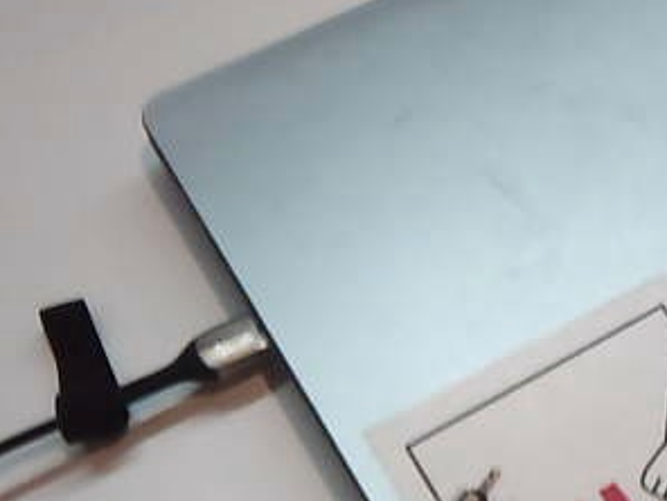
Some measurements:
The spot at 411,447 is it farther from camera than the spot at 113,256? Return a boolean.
false
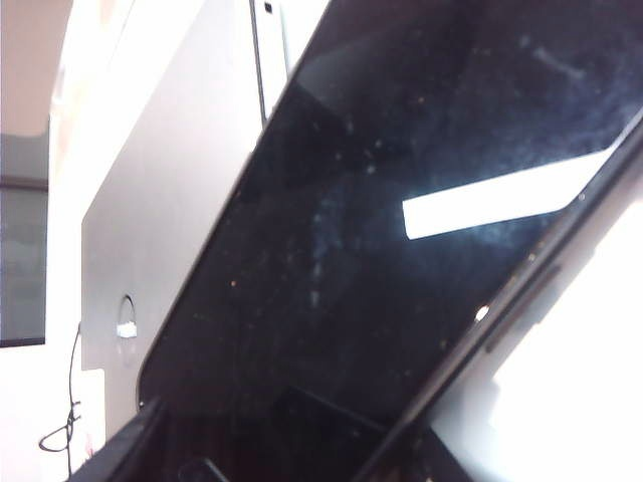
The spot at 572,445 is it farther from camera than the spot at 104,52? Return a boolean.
false
